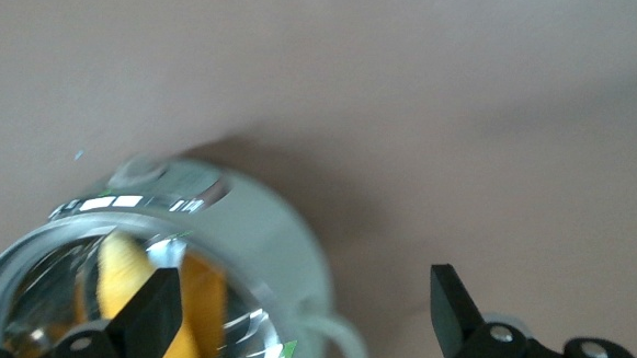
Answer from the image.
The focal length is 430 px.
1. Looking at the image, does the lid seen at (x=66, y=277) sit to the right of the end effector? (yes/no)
No.
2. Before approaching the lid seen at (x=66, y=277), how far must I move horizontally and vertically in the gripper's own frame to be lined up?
Left by 7.0 inches / down by 2.6 inches.
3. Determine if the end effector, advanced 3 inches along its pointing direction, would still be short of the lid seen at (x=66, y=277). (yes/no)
Yes.
